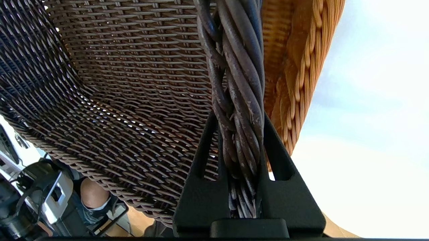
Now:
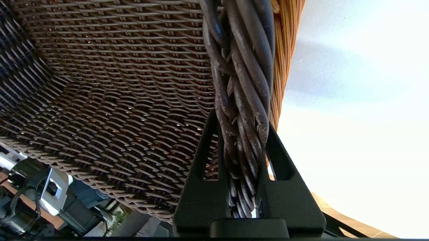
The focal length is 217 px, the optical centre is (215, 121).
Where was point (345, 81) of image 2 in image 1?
[342, 105]
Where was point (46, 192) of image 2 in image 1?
[50, 196]
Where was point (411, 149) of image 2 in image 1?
[402, 170]
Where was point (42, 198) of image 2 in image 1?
[45, 203]
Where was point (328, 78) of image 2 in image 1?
[328, 102]
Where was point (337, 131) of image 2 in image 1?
[336, 151]
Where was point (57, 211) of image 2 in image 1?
[55, 219]
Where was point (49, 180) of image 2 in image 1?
[55, 184]
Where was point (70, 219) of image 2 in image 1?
[65, 230]
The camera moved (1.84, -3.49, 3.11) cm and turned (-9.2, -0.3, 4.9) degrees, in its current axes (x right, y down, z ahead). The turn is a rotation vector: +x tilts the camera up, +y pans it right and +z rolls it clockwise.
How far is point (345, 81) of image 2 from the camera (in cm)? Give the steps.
Match in image 1: (342, 105)
Lens distortion: small
With the camera's turn undone = (342, 105) rotated by (9.2, 0.3, -4.9) degrees = (344, 58)
Parallax in y = 58 - 81 = -23 px
Pixels from centre = 58 - 121 = -63 px
Depth = (focal length · move down - pixels from centre · move ahead) / parallax = (217 · (-3.49) - (-63) · 3.11) / (-23) = (-757.33 - (-195.93)) / (-23) = -561.4 / (-23) = 24.4 cm
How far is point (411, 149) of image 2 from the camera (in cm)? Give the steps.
Match in image 1: (402, 170)
Lens distortion: small
With the camera's turn undone = (402, 170) rotated by (9.2, 0.3, -4.9) degrees = (403, 119)
Parallax in y = 119 - 149 = -30 px
Pixels from centre = 119 - 121 = -2 px
Depth = (focal length · move down - pixels from centre · move ahead) / parallax = (217 · (-3.49) - (-2) · 3.11) / (-30) = (-757.33 - (-6.22)) / (-30) = -751.11 / (-30) = 25.0 cm
